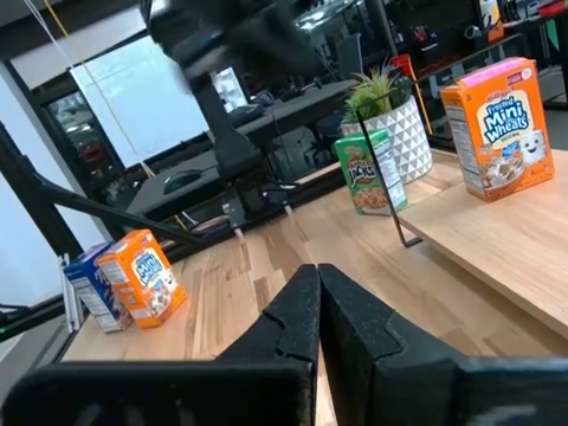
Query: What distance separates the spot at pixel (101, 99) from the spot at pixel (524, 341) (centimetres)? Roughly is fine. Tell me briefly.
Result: Around 293 cm, point to point.
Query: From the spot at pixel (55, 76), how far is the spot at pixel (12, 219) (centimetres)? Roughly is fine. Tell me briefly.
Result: About 107 cm apart.
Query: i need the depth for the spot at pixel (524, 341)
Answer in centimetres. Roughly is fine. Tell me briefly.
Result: I'd estimate 29 cm.
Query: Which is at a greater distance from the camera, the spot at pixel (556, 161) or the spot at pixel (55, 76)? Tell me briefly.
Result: I think the spot at pixel (55, 76).
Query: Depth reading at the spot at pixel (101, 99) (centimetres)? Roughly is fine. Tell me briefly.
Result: 267 cm from the camera.
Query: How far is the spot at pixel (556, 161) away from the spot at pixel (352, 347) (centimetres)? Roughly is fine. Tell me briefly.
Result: I'd say 45 cm.
